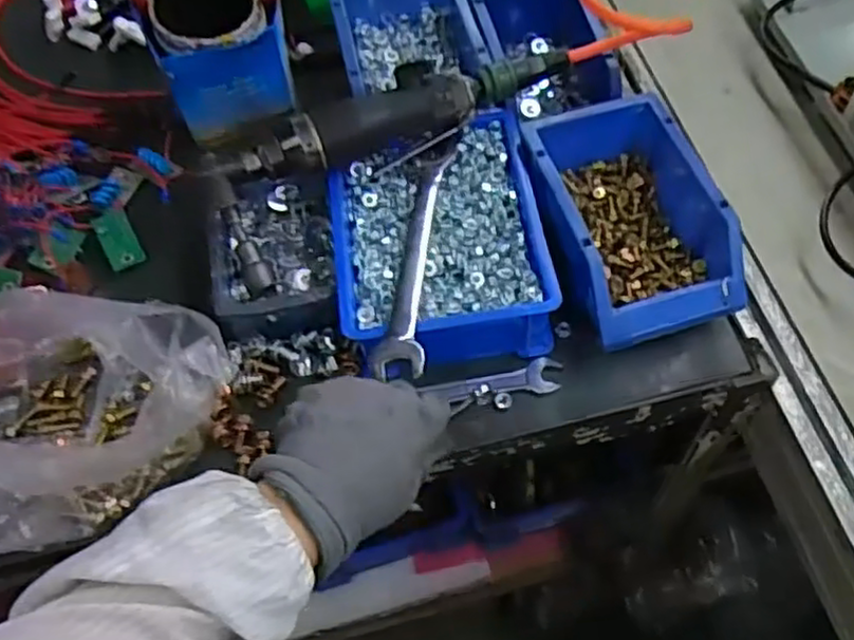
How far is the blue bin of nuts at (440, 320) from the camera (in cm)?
55.1
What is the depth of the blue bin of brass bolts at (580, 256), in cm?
55.5
